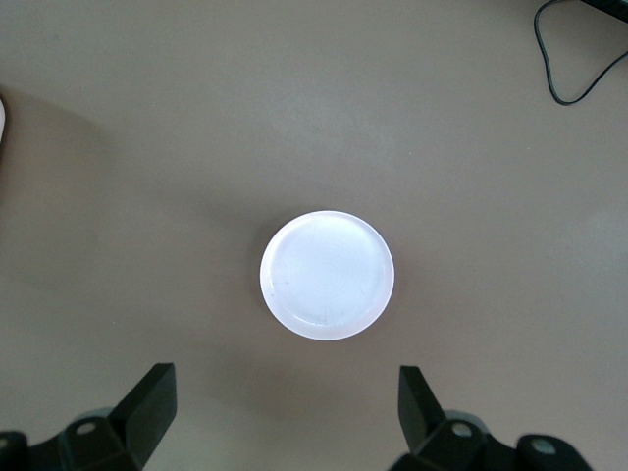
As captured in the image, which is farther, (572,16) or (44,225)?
(44,225)

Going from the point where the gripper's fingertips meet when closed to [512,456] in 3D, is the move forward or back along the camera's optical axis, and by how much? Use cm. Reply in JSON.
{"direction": "back", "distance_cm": 6.4}

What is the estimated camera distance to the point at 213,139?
20.02 inches

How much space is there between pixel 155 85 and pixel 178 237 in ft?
0.671

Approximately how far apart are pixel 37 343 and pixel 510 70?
2.527 feet

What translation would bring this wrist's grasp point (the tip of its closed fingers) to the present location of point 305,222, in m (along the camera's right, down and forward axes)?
(-0.004, -0.080, 0.351)

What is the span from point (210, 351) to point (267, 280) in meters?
0.145

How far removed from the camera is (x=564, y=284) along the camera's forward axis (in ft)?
1.769

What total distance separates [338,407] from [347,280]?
0.203 metres

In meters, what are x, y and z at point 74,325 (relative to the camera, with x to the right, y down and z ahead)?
(-0.357, 0.130, 0.555)

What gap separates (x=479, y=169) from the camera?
513 mm

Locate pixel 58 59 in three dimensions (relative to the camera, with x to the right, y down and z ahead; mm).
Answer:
(-338, -233, 492)

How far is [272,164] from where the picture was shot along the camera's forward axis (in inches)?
20.22

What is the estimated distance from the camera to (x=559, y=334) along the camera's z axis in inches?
21.74

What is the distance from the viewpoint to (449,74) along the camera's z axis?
1.614 ft

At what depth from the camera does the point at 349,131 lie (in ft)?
1.658

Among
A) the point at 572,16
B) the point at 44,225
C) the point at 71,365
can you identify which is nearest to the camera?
the point at 572,16

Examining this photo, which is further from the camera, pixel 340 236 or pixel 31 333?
pixel 31 333

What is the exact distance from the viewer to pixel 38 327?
55.6cm

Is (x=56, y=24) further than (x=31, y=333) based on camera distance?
No

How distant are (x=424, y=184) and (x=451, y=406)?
33.8 cm

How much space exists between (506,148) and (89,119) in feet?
1.843

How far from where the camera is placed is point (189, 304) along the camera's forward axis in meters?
0.548

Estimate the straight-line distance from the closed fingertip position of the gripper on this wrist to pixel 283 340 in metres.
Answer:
0.406

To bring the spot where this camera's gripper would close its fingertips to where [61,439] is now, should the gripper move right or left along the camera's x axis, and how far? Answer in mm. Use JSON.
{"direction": "left", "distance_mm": 59}

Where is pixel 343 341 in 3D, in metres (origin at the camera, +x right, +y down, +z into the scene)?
(0.040, 0.154, 0.557)

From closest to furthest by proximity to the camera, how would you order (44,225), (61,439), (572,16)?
(61,439)
(572,16)
(44,225)
